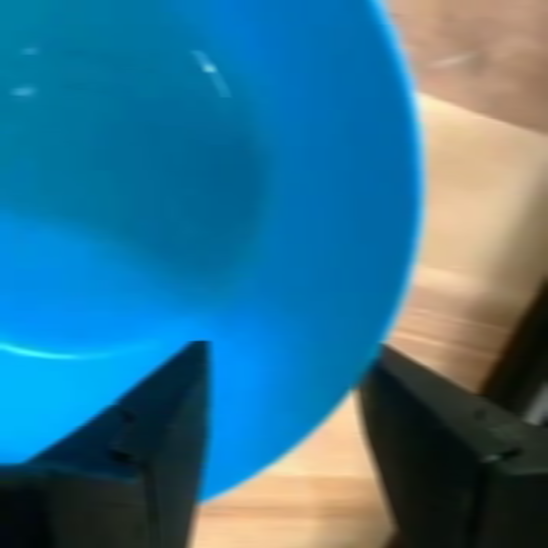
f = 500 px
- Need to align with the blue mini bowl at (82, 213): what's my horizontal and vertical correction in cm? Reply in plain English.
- Roughly 5.4 cm left and 2.4 cm up.
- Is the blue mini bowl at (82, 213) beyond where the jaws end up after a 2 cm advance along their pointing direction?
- Yes.
